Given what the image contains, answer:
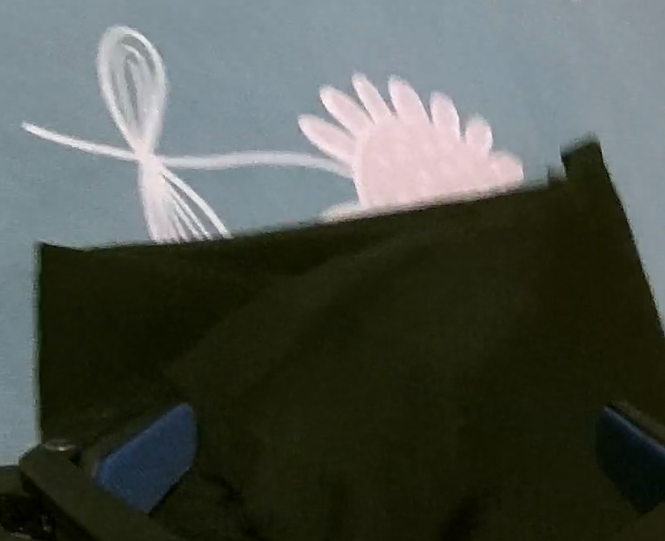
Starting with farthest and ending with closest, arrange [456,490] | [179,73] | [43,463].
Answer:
1. [179,73]
2. [456,490]
3. [43,463]

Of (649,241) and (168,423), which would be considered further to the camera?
(649,241)

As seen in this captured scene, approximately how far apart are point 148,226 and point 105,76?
0.215 feet

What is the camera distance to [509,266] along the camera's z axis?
0.279 m

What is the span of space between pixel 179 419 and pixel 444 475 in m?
0.116

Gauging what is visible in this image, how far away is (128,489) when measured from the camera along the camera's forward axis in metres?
0.112

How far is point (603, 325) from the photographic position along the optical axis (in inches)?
11.78

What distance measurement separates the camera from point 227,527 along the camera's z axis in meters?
0.175

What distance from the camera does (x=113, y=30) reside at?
0.762 feet

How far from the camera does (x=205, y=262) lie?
20.5cm

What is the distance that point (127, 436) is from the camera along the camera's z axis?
4.67 inches

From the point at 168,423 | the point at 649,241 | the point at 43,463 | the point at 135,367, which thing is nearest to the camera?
the point at 43,463

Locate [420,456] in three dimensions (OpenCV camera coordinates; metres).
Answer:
(0.030, 0.066, 0.210)

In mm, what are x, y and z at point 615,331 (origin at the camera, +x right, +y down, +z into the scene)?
(149, 33, 303)

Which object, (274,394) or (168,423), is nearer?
(168,423)

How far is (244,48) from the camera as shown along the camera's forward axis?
0.266 m

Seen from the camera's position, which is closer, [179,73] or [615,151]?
[179,73]

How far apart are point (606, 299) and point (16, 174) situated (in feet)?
0.932

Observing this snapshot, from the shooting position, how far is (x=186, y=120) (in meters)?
0.236

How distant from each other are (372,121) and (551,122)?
0.158 metres

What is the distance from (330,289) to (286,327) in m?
0.025

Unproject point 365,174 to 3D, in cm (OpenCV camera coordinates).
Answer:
(1.5, -4.3, 27.7)

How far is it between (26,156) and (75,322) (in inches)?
2.62
